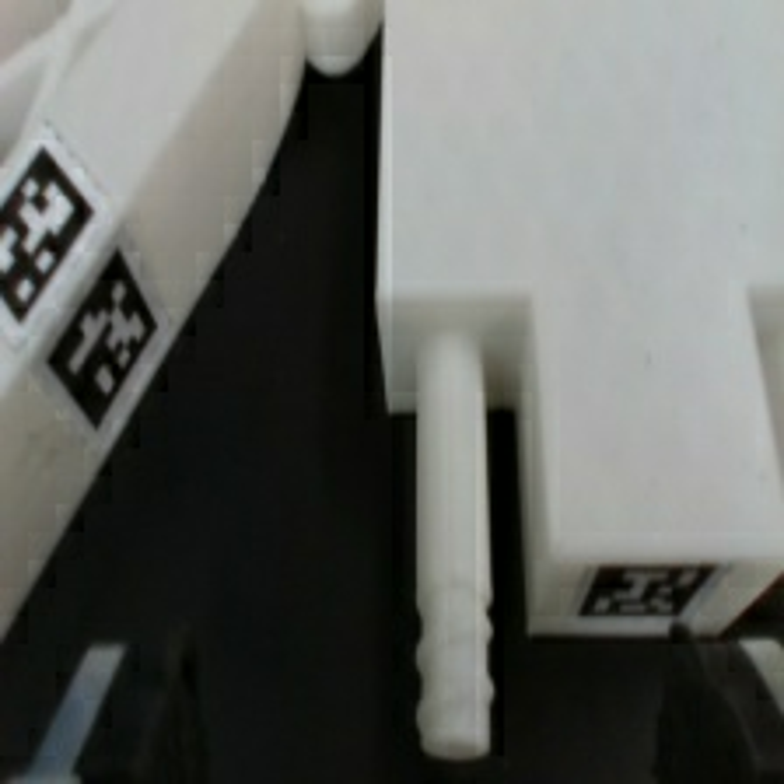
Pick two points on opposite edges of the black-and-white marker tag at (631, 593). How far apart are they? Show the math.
Actual size ≈ 2.0 cm
Edges: (589, 593), (694, 593)
Size in pixels = 694 - 589 = 105 px
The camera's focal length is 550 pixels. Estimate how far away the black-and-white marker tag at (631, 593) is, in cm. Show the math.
Depth = focal length × actual size / size in pixels = 550 × 2.0 / 105 = 10.5 cm
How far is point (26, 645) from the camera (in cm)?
12.8
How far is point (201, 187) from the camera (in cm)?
14.2
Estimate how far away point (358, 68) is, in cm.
16.9
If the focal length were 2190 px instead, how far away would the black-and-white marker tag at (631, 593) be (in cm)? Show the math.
Depth = focal length × actual size / size in pixels = 2190 × 2.0 / 105 = 41.7 cm
